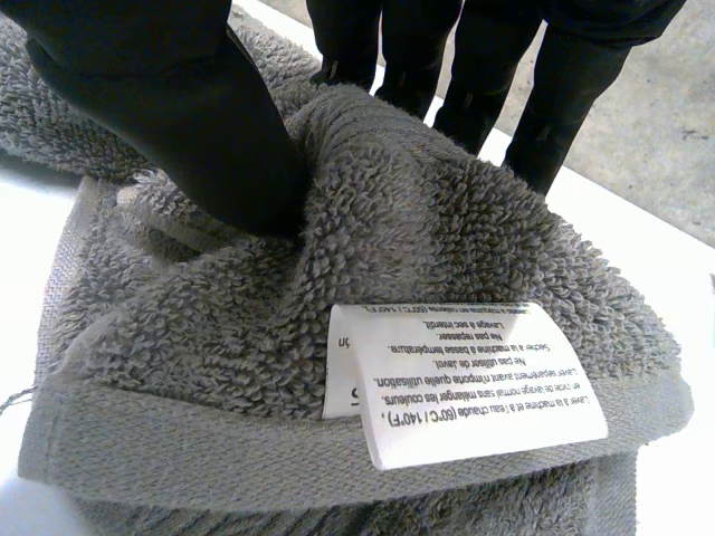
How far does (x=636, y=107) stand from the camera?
0.573 metres

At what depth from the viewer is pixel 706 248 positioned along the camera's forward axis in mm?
566

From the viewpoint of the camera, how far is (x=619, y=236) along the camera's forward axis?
0.424 meters

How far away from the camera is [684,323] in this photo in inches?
11.99

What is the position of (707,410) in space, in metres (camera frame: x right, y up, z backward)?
(0.180, -0.074, -0.222)

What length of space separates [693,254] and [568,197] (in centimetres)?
17.4

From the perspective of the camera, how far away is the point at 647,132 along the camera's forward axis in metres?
0.578

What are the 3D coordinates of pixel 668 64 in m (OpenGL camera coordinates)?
(0.392, 0.250, -0.543)

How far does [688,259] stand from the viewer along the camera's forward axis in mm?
467

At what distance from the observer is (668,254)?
0.453 meters

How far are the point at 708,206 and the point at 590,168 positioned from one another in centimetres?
15.3

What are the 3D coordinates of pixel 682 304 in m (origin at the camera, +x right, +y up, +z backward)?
(0.252, -0.031, -0.334)

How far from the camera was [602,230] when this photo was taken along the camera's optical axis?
0.416m

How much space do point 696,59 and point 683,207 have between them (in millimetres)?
184

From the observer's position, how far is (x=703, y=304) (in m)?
0.357
